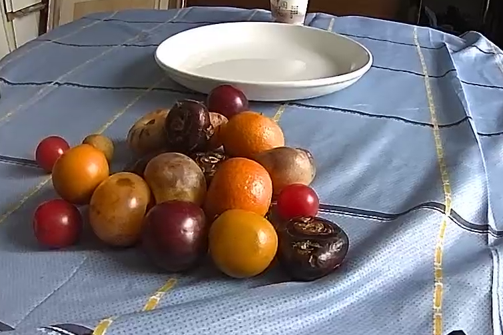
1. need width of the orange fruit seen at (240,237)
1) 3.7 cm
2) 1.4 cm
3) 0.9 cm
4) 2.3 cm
1
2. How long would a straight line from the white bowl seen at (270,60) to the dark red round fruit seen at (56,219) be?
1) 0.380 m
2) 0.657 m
1
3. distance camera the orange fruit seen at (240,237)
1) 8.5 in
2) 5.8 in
1
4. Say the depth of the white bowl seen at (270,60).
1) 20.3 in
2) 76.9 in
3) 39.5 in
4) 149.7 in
1
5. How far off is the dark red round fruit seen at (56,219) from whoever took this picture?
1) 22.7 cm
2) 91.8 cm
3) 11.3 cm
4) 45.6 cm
1
